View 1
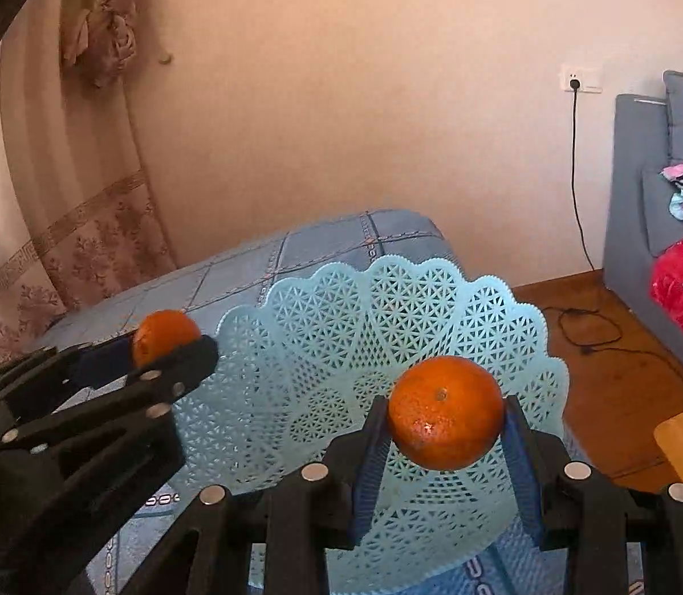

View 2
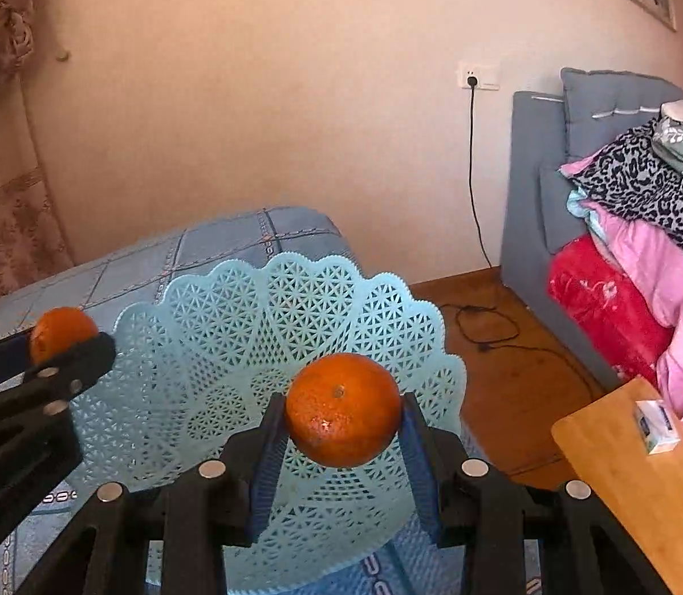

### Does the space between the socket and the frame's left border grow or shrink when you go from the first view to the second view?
shrink

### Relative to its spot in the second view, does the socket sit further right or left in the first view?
right

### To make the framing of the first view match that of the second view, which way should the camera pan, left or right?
right

